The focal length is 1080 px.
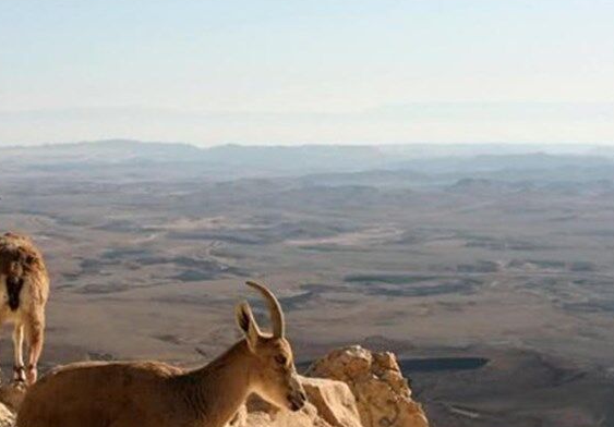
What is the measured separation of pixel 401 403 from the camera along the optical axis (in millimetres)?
14690

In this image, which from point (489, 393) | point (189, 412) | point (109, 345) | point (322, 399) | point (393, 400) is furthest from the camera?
point (109, 345)

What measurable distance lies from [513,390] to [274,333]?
4987cm

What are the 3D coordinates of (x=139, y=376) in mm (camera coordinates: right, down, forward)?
(-1356, 1317, 8696)

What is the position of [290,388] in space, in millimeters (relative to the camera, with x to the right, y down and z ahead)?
(-134, 1429, 8817)

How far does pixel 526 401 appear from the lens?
54350mm

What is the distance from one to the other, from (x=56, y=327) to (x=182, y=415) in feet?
217

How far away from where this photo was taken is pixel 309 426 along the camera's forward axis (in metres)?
10.6

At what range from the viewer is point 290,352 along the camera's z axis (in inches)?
344

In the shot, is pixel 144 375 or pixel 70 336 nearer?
pixel 144 375

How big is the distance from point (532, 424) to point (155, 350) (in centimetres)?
2503

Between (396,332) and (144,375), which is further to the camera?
(396,332)

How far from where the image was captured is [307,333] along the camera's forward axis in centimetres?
7319

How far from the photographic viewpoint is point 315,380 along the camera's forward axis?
39.1 feet

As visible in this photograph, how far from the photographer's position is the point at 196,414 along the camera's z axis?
27.9 feet

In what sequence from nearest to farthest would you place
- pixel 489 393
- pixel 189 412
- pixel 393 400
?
pixel 189 412, pixel 393 400, pixel 489 393

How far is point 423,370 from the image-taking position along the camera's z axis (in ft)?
199

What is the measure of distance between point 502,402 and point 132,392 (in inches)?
1865

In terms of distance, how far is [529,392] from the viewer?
5627 cm

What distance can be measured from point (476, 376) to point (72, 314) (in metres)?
32.9

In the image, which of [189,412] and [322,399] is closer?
[189,412]

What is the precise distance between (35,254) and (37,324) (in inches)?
31.7

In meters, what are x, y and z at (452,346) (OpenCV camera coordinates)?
(9.27, 8.55, 69.33)
